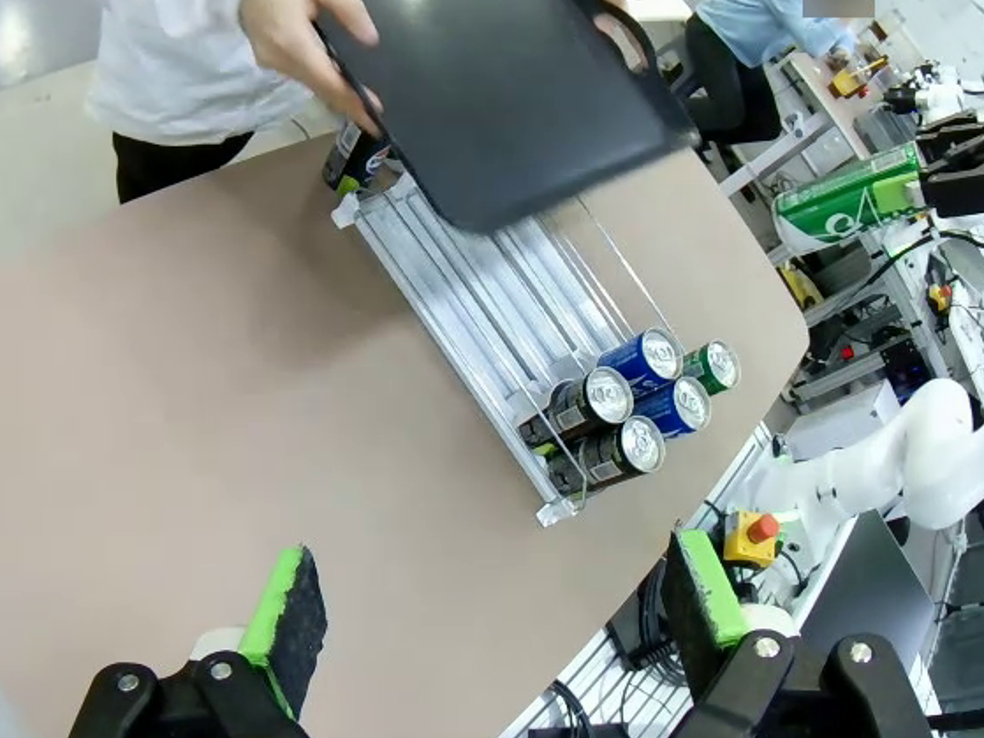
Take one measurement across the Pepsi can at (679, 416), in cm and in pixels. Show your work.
Actual size ≈ 4.6 cm
Edge pixels: (665, 388), (687, 432)
Size in the image = √((687 - 665)² + (432 - 388)²) = 49 px
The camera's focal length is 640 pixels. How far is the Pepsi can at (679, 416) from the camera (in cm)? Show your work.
Depth = focal length × actual size / size in the image = 640 × 4.6 / 49 = 60.1 cm
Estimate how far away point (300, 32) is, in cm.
38.5
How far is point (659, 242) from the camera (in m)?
0.863
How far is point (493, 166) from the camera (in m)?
0.473
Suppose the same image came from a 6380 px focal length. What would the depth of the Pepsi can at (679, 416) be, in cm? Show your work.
Depth = focal length × actual size / size in the image = 6380 × 4.6 / 49 = 598.9 cm
